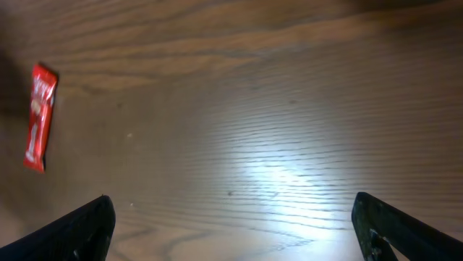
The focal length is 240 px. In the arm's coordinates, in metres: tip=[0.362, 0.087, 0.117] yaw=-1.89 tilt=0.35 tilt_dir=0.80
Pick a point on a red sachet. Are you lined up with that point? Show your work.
Red sachet: pixel (45, 79)
Going straight down, the gripper lands at: (274, 131)
Offset right in the image ~ -0.270 m
Offset up in the image ~ 0.039 m
Image right, in the arm's axes = (cos(yaw), sin(yaw)) = (cos(-1.89), sin(-1.89)) = (-0.314, -0.949)
Image up, in the arm's axes = (-sin(yaw), cos(yaw)) = (0.949, -0.314)
Move = offset right * image right + offset up * image up = -0.270 * (-0.314, -0.949) + 0.039 * (0.949, -0.314) = (0.122, 0.244) m
Goal = tip + move = (0.362, 0.087) + (0.122, 0.244) = (0.484, 0.331) m
Length of the move = sqrt(0.122**2 + 0.244**2) = 0.273 m
Lined up (within 0.02 m)? 0.273 >= 0.02, so no
